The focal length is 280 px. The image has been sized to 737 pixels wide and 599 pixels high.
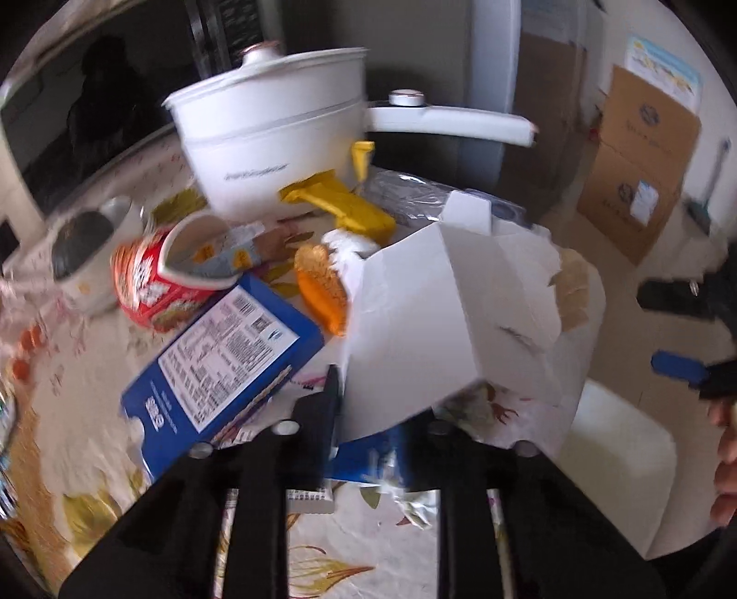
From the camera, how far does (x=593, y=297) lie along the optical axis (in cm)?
20.8

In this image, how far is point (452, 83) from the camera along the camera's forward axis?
0.307m

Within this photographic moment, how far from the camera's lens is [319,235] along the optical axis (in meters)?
0.285

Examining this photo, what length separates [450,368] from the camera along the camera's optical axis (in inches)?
3.56

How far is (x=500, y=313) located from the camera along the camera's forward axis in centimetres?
10.9

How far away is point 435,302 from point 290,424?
74 mm

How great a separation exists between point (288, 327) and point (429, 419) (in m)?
0.127

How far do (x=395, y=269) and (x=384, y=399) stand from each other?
76 mm

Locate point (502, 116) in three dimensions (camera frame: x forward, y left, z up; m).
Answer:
(0.250, -0.165, 0.221)

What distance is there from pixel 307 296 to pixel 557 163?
756 millimetres

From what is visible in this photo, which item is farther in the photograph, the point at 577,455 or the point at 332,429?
the point at 577,455

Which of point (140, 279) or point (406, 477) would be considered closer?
point (406, 477)

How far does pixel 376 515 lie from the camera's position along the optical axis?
0.132m

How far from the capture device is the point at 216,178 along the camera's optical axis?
0.241 metres

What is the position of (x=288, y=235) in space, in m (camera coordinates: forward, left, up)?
(0.248, 0.068, 0.063)

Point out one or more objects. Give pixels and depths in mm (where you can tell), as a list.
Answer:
- blue pack (369, 454)
- white carton (442, 323): 106 mm
- bowl (83, 249)

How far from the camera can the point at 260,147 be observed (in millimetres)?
214

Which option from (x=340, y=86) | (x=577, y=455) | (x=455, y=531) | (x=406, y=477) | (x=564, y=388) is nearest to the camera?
(x=455, y=531)
